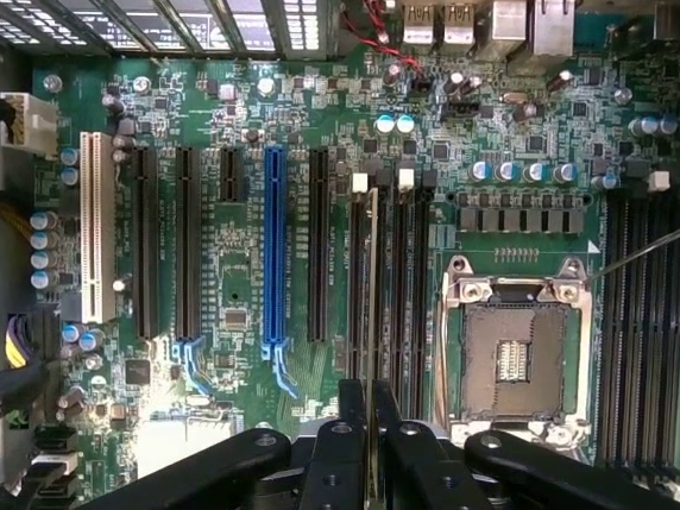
**Depth estimate for the point at column 320, row 163, please. Answer in inches.**
8.4 inches

**Which sits in front relative to the camera, the point at column 272, row 11 or the point at column 581, row 57?**
The point at column 272, row 11

**I want to know how far the point at column 86, row 338 is from the camera. Answer in inches.**
8.4 inches

**How far does the camera sit from the point at column 668, row 1 in inches?**
7.8 inches

**Determine whether the point at column 234, row 96 is positioned at a distance of less than 10 inches from the camera.**
Yes

**distance from camera to the point at column 250, row 106 in inches?**
8.6 inches

**Kindly provide the distance between the point at column 86, row 338 and the point at column 320, row 163. Answer in inches.**
5.3 inches

